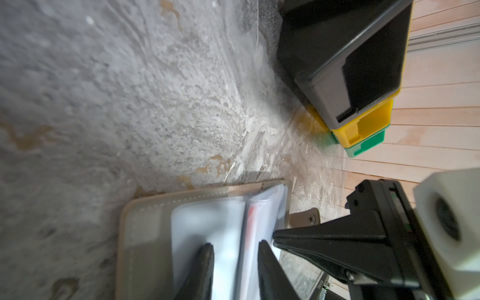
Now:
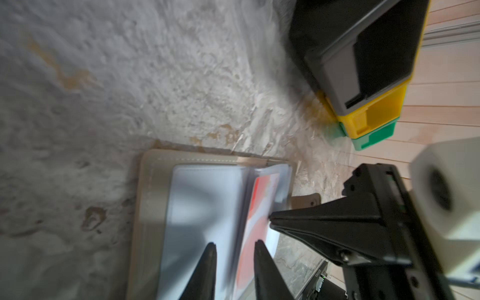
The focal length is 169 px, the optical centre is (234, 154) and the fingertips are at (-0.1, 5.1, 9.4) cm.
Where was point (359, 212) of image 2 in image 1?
[364, 231]
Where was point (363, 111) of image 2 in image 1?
[354, 123]
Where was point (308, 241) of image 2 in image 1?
[313, 259]
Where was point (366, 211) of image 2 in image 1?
[371, 230]
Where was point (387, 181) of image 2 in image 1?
[391, 198]
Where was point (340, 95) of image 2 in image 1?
[331, 111]
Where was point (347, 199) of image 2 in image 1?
[351, 218]
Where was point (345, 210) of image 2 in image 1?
[349, 229]
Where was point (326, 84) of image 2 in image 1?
[318, 102]
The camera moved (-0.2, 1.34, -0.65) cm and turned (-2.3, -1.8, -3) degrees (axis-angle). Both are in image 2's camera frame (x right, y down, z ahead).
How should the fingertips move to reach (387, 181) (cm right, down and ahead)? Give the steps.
Same point in image 1: (391, 198)
Lens distortion: small
Corrected for the turn = (391, 198) rotated by (2.3, 1.8, 3) degrees = (397, 200)
Disparity in y = 200 − 181 = 19 px
Pixels from centre = 200 − 154 = 46 px
Depth = (focal length × move down − pixels from centre × move ahead) / disparity = (169 × 1.34 − 46 × (-0.65)) / 19 = (226.46 − (-29.9)) / 19 = 256.36 / 19 = 13.5 cm
Right of the camera ≈ 12.3 cm
Down from the camera ≈ 2.0 cm
From the fingertips = (right, down, depth) − fingertips = (12.3, 2.0, 13.5) − (-0.1, 5.1, 9.4) = (12.4, -3.1, 4.1) cm
Between the fingers? no
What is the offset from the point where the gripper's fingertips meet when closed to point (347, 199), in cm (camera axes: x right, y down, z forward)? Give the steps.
Same point in image 1: (351, 218)
Lens distortion: small, but non-square pixels can throw off triangulation
Depth ≈ 13.4 cm
Right of the camera ≈ 9.0 cm
Down from the camera ≈ 3.3 cm
From the fingertips = (right, down, depth) − fingertips = (9.0, 3.3, 13.4) − (-0.1, 5.1, 9.4) = (9.1, -1.8, 4.0) cm
Between the fingers? no
